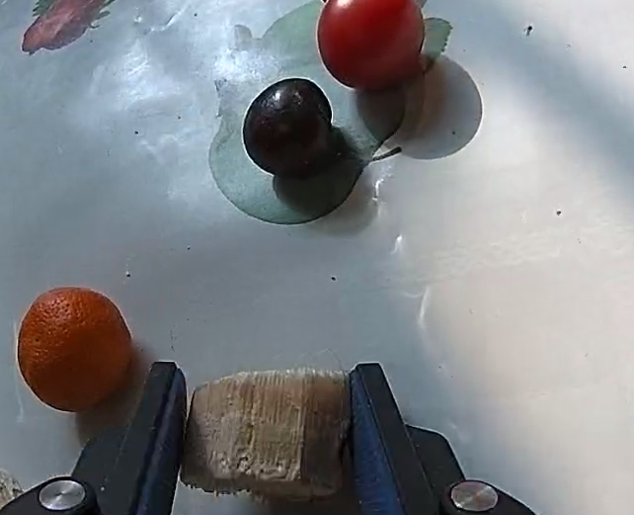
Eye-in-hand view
The depth of the surface at [411, 18] is 0.150 metres.
The photo places the surface at [586, 145] at a depth of 0.135 metres.
Measured from the camera, the surface at [282, 343] is 0.142 metres away.
The nearer to the camera, of the surface at [456, 112] and the surface at [110, 132], is the surface at [456, 112].
Along the camera's viewing axis, the surface at [362, 205] is 0.152 metres out.
From the lens, the surface at [275, 120] is about 0.152 metres away.
The distance from the surface at [282, 343] to the surface at [362, 205] is 0.040 metres.
